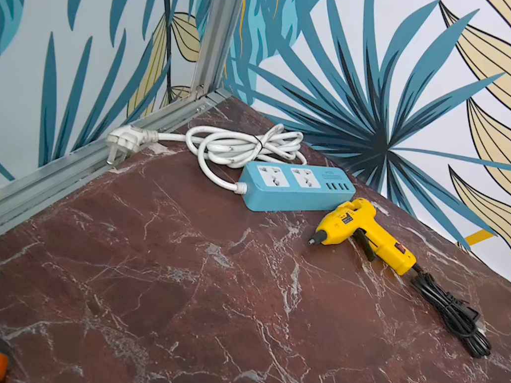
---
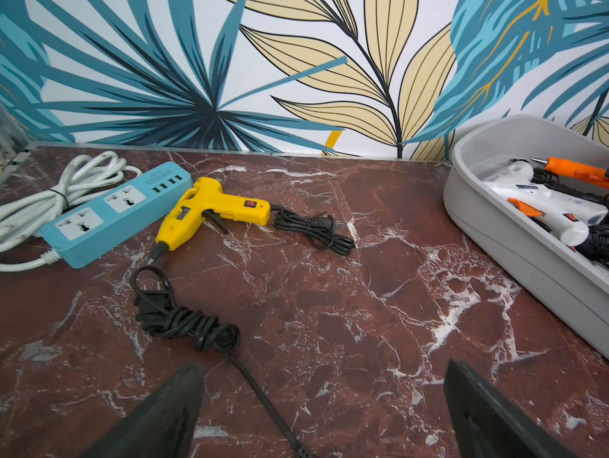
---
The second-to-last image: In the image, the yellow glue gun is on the right.
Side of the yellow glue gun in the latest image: left.
